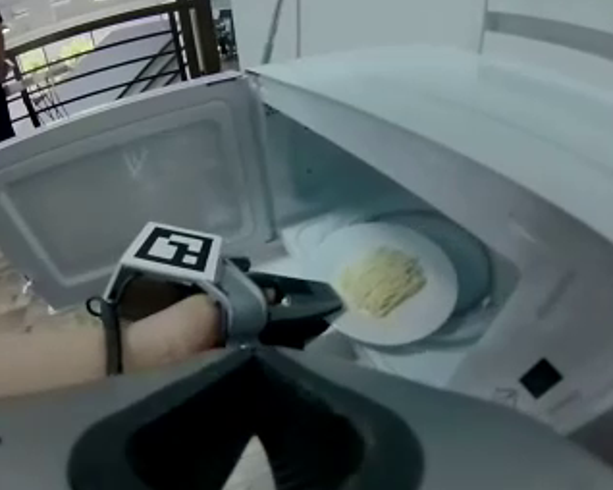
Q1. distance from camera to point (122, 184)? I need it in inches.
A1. 10.8 inches

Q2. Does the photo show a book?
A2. No

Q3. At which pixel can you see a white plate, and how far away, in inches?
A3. (436, 303), 11.4 inches

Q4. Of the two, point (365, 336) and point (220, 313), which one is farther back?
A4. Point (365, 336)

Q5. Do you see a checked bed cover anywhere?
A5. No

